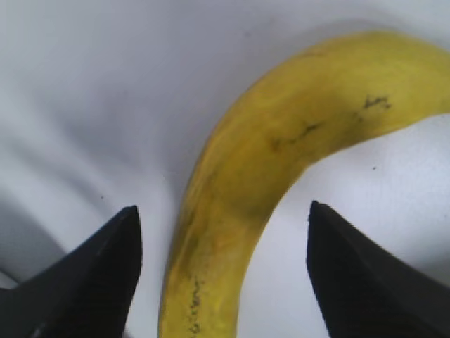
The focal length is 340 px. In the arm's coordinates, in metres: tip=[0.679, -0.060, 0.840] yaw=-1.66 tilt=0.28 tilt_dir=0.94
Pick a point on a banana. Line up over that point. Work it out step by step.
Banana: at (281, 155)
Spot straight below the gripper: (223, 228)
Gap right in the picture ≈ 0.019 m
Gap up in the picture ≈ 0.028 m
Picture right, in the arm's axes = (cos(yaw), sin(yaw)) = (cos(-1.66), sin(-1.66)) = (-0.089, -0.996)
Picture up, in the arm's axes = (-sin(yaw), cos(yaw)) = (0.996, -0.089)
Move = gap right × picture right + gap up × picture up = 0.019 × (-0.089, -0.996) + 0.028 × (0.996, -0.089) = (0.026, -0.021) m
Target = tip + move = (0.679, -0.060) + (0.026, -0.021) = (0.705, -0.081) m
Distance to move = √(0.026² + (-0.021)²) = 0.033 m
Lined up to begin with (within 0.02 m)? 0.033 ≥ 0.02, so no
